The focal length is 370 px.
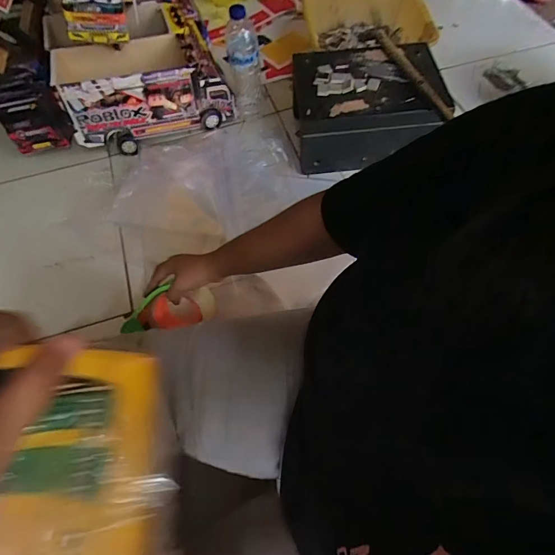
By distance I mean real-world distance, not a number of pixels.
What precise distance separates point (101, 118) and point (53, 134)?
0.143m

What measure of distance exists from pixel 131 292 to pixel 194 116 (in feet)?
1.304

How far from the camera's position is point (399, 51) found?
759 millimetres

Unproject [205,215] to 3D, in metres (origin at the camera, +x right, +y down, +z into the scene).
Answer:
(-0.144, -0.124, 0.747)

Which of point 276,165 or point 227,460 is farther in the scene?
point 276,165

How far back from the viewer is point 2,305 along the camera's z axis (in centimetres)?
67.2

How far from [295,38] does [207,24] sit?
0.988 ft

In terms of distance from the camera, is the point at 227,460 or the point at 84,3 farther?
the point at 84,3

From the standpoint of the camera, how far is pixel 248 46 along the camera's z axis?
74.1 cm

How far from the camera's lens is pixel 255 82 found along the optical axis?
33.00 inches

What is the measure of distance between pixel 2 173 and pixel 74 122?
9.91 inches

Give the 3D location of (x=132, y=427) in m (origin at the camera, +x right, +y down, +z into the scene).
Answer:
(-0.067, 0.069, 0.171)

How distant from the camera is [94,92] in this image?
2.229 feet

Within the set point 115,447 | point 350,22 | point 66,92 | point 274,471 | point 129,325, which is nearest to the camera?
point 115,447

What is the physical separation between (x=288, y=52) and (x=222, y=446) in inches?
41.35

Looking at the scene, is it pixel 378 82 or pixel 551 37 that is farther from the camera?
pixel 551 37

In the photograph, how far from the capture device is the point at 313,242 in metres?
0.468

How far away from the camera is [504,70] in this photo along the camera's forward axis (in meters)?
0.920

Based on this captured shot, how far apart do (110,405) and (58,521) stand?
0.148 ft

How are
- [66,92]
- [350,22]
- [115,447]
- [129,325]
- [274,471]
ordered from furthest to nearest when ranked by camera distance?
[350,22]
[66,92]
[129,325]
[274,471]
[115,447]

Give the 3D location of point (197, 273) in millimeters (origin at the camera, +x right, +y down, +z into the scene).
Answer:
(-115, -5, 533)

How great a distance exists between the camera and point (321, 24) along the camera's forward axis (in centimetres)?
102.0

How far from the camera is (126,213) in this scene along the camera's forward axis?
0.744 m
